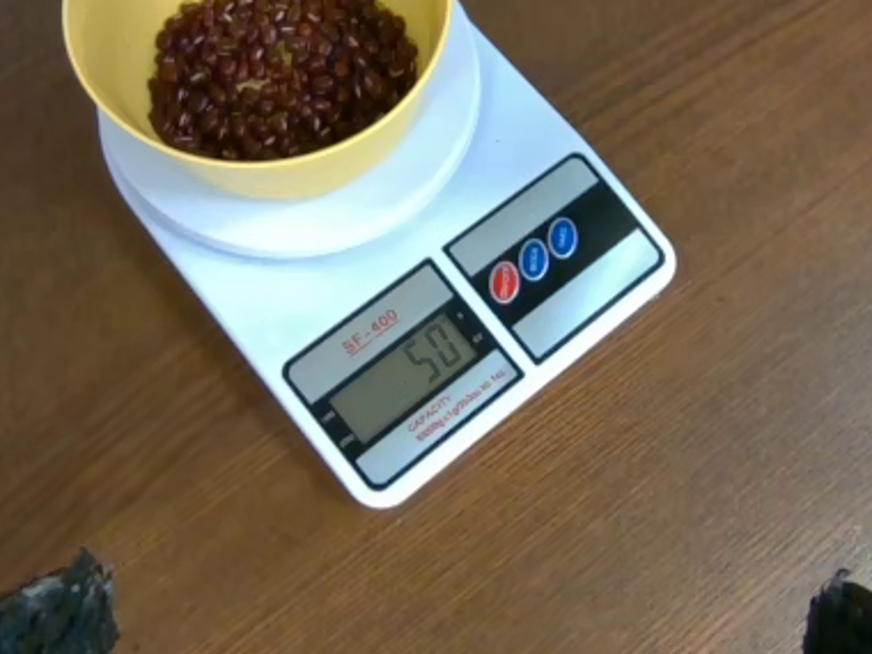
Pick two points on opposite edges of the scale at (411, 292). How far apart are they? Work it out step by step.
Real size ≈ 15.1 cm
Edges: (225, 328), (531, 86)
Size in the image = √((531 - 225)² + (328 - 86)²) = 390 px
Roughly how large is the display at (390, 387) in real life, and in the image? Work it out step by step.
Real size ≈ 5.2 cm
Edges: (346, 422), (461, 333)
Size in the image = √((461 - 346)² + (422 - 333)²) = 145 px
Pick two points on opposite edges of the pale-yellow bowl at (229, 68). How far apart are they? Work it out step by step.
Real size ≈ 11.3 cm
Edges: (74, 68), (434, 68)
Size in the image = 434 - 74 = 360 px
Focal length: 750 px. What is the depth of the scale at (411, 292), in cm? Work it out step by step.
Depth = focal length · real size / size in the image = 750 · 15.1 / 390 = 29.0 cm
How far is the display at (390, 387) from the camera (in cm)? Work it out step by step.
Depth = focal length · real size / size in the image = 750 · 5.2 / 145 = 26.9 cm
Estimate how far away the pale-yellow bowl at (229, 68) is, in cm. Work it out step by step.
Depth = focal length · real size / size in the image = 750 · 11.3 / 360 = 23.5 cm
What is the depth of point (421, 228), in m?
0.277
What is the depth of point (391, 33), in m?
0.270
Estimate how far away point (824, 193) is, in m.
0.316
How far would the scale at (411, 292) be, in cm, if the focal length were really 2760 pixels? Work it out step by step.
Depth = focal length · real size / size in the image = 2760 · 15.1 / 390 = 106.9 cm
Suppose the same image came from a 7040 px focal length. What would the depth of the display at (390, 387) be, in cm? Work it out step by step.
Depth = focal length · real size / size in the image = 7040 · 5.2 / 145 = 252.5 cm
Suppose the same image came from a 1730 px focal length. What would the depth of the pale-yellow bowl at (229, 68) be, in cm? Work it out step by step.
Depth = focal length · real size / size in the image = 1730 · 11.3 / 360 = 54.3 cm
